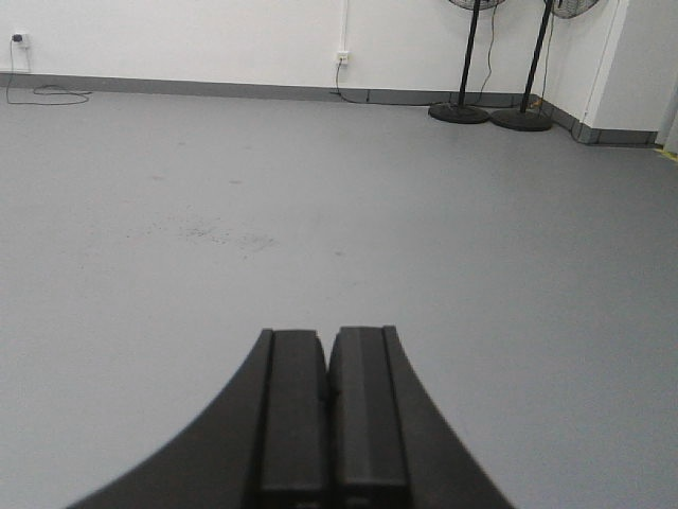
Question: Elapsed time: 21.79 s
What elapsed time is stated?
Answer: 21.79 s

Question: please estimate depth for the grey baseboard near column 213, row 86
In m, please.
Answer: 3.64 metres

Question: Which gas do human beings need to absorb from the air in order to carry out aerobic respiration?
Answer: Human beings need to absorb oxygen from the air for aerobic respiration.

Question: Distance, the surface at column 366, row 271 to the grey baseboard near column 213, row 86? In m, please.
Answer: 2.38 metres

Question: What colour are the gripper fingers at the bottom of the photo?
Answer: The gripper fingers are black.

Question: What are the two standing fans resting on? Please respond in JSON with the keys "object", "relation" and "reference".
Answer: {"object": "two standing fans", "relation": "on", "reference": "floor"}

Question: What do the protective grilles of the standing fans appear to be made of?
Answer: The grilles of the standing fans appear to be made of metal wire.

